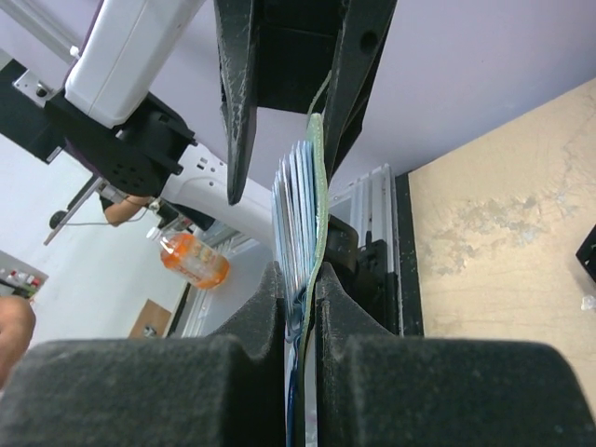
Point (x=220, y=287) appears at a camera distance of 916mm.
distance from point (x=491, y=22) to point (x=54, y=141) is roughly 1113mm
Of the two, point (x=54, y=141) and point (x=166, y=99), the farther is point (x=54, y=141).
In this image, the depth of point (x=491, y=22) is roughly 526mm.
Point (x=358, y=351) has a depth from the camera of 34mm.
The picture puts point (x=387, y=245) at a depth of 606mm.
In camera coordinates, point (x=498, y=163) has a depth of 549mm.
